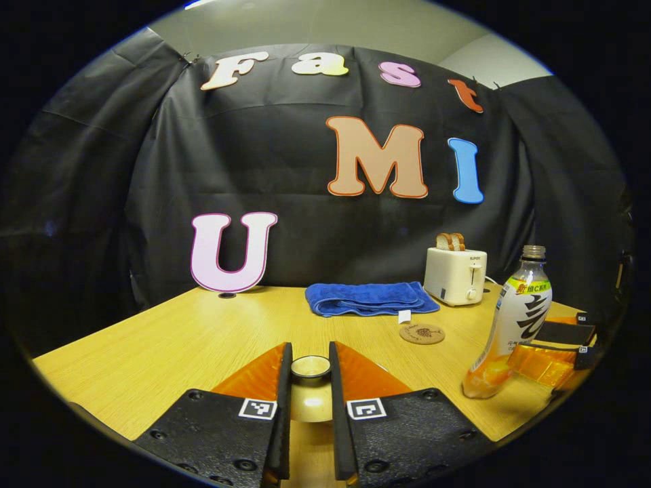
Q1. At what distance from the camera does the table at (177, 339) appear?
A1. That's 281 mm.

Q2. distance from the table at (177, 339) to the spot at (281, 206)?
A2. My estimate is 528 mm.

Q3. What is the true 3D distance from the spot at (450, 379) to the spot at (442, 333)?
A3. The distance is about 148 mm.

Q4. Please determine whether the spot at (281, 206) is closer to the camera than the spot at (218, 354). Reply YES or NO.
A4. NO

Q5. Could you tell me how far apart the spot at (474, 186) and the spot at (163, 238) really are?
A5. Around 1148 mm, point to point.

Q6. I'm wondering how far the spot at (154, 314) is from the spot at (218, 354).
A6. Roughly 261 mm in a straight line.

Q7. For this image, determine the depth of the spot at (154, 314).
A7. Looks like 368 mm.

Q8. Are the camera and the spot at (450, 379) separated by more than 100 mm? Reply YES or NO.
A8. YES

